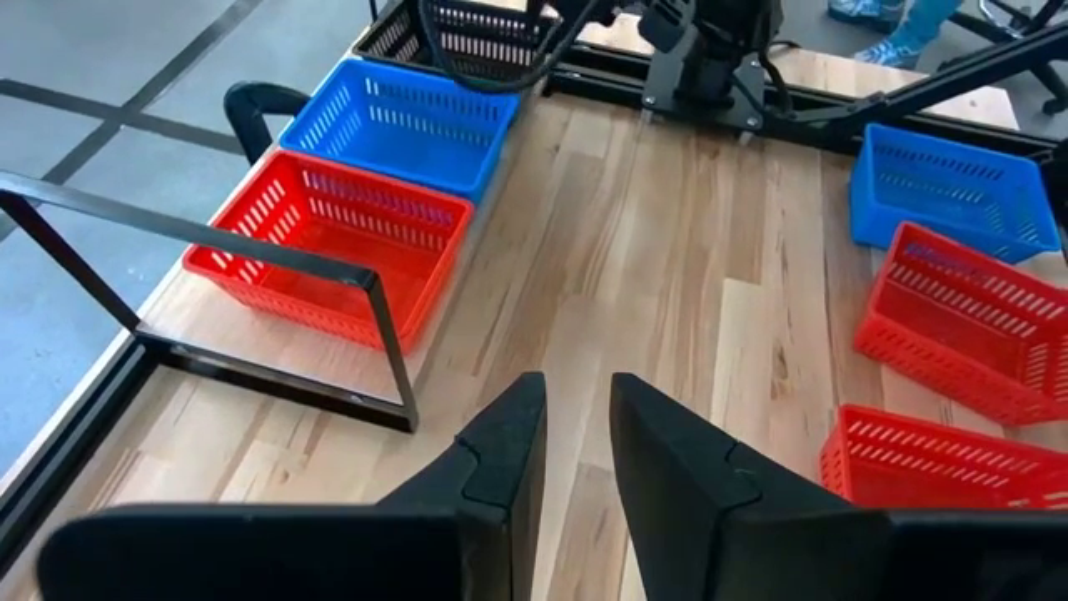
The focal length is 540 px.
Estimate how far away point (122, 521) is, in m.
0.034
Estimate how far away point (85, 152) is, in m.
1.722
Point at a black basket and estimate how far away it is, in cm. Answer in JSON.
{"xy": [491, 35], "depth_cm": 56.6}
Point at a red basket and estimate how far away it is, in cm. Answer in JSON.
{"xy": [965, 319], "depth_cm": 46.3}
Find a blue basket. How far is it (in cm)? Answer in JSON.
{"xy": [943, 184], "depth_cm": 52.9}
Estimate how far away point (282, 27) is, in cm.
215.1
